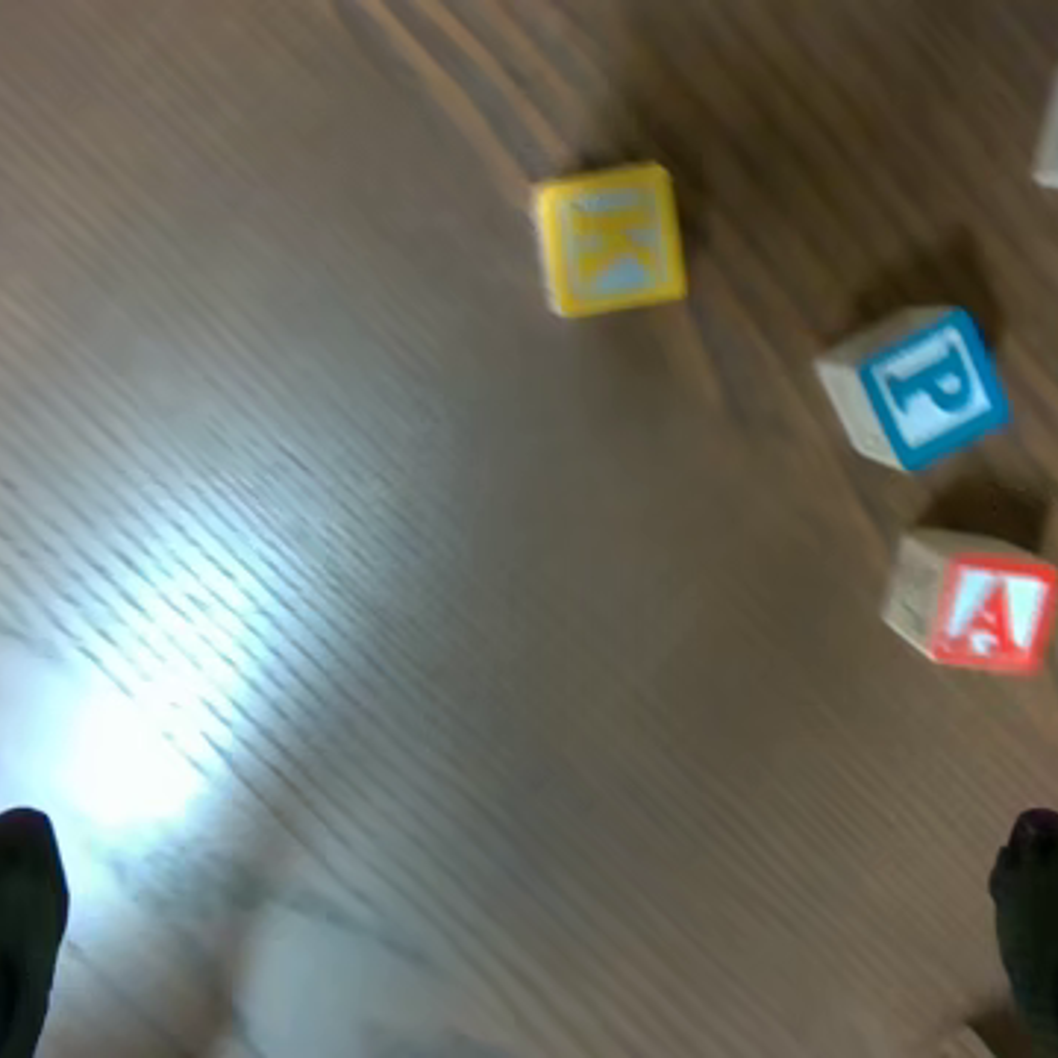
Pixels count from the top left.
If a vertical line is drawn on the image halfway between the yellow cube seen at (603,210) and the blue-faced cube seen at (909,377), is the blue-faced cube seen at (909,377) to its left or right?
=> right
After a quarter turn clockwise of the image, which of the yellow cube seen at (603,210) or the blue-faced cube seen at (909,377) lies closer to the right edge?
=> the yellow cube
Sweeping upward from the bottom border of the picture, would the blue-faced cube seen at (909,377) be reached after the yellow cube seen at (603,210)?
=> no
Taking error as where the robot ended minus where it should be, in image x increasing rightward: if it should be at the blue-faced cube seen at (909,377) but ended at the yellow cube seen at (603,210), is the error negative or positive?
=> negative
